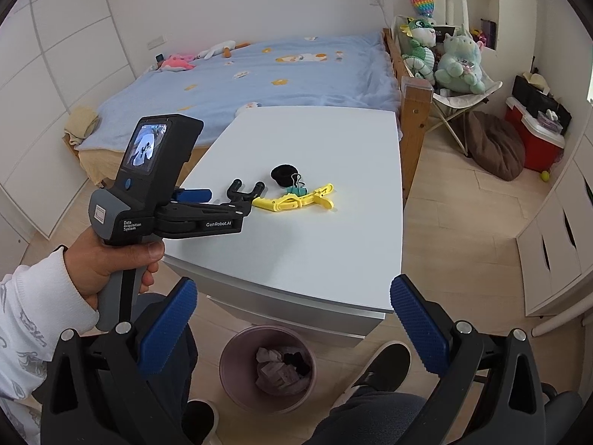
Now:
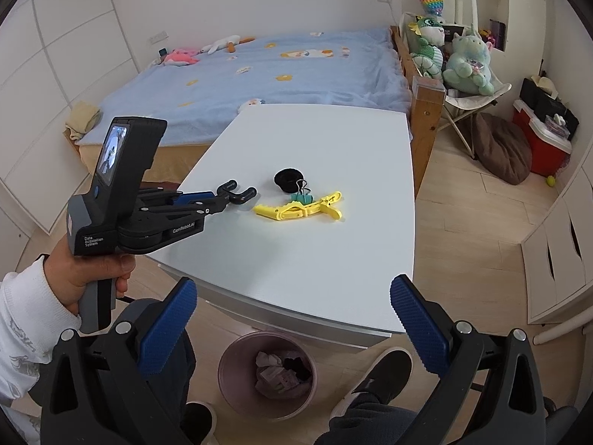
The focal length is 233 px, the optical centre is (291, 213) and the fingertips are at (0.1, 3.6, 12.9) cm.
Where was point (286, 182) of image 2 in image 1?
[281, 177]
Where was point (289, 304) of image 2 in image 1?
[287, 288]
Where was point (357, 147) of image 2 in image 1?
[348, 145]
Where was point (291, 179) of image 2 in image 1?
[287, 174]
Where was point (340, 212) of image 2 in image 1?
[332, 203]
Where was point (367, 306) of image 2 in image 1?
[363, 288]
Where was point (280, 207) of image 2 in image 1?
[277, 199]
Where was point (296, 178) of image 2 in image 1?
[291, 173]
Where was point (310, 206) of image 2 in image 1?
[304, 197]
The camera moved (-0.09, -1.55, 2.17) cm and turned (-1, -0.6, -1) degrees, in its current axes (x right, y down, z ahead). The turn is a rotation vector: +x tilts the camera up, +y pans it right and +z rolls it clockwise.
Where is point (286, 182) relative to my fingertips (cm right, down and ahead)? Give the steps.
Match in image 1: (281, 177)
Lens distortion: small
Corrected for the turn = (281, 177) rotated by (1, 0.6, 1) degrees = (284, 173)
Parallax in y = 173 - 182 = -9 px, too small to triangulate
Depth ≈ 28.7 cm
Right of the camera = (x - centre x) × depth / focal length = (286 - 291) × 28.7 / 233 = -0.6 cm
Down from the camera = (y - centre y) × depth / focal length = (182 - 213) × 28.7 / 233 = -3.8 cm
Offset = (right, down, depth) - fingertips = (-0.6, -3.8, 28.7) - (0.1, 3.6, 12.9) = (-0.7, -7.4, 15.8) cm
Is that point where the fingertips would close? no
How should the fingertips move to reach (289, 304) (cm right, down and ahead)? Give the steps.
Match in image 1: (287, 288)
Lens distortion: too large to triangulate
Depth ≈ 21.2 cm
Right of the camera ≈ -0.2 cm
Down from the camera ≈ 8.7 cm
Offset = (right, down, depth) - fingertips = (-0.2, 8.7, 21.2) - (0.1, 3.6, 12.9) = (-0.3, 5.1, 8.3) cm
Is that point where the fingertips would close? no
